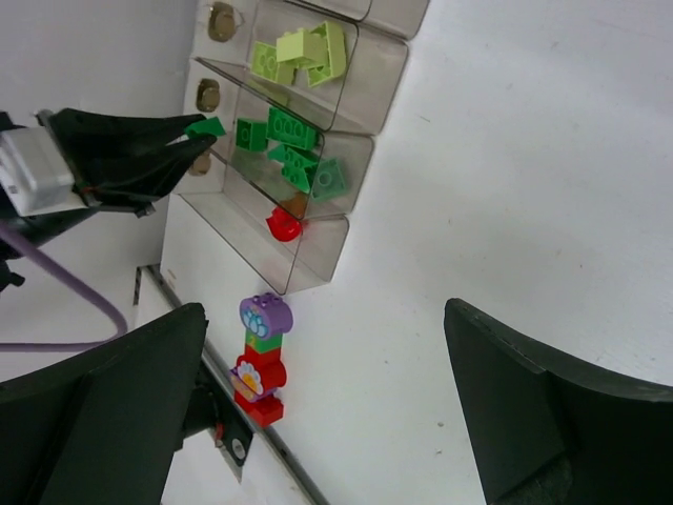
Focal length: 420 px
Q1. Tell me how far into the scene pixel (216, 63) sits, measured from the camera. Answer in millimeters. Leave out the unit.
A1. 445

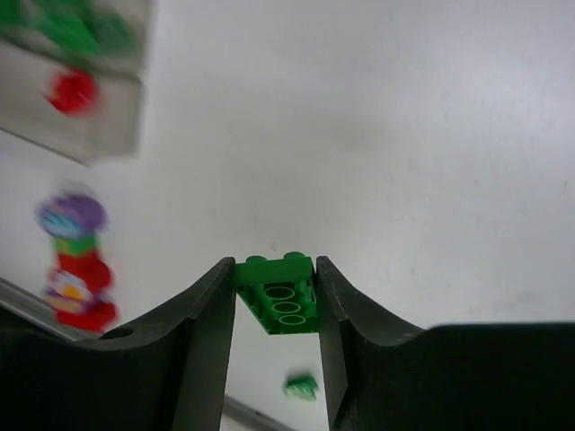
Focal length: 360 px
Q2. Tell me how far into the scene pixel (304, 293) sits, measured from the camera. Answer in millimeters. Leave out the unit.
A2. 148

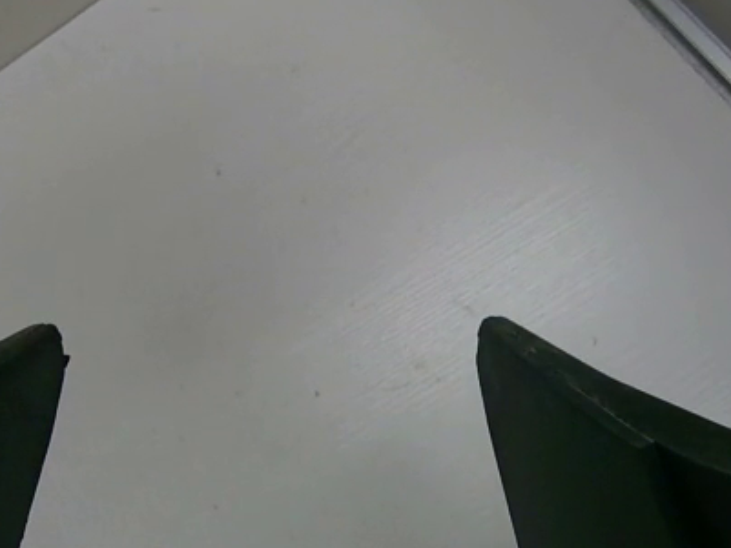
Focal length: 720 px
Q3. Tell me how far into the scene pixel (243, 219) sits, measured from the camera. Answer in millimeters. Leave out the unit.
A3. 443

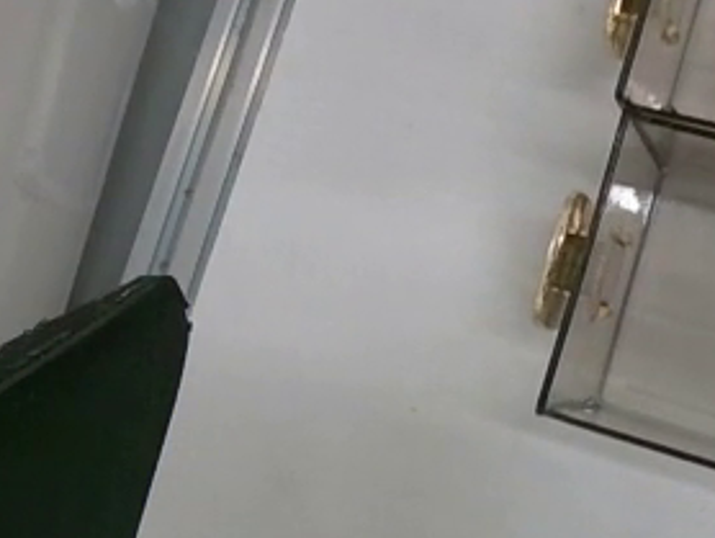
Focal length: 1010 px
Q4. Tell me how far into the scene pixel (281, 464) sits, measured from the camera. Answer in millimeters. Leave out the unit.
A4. 339

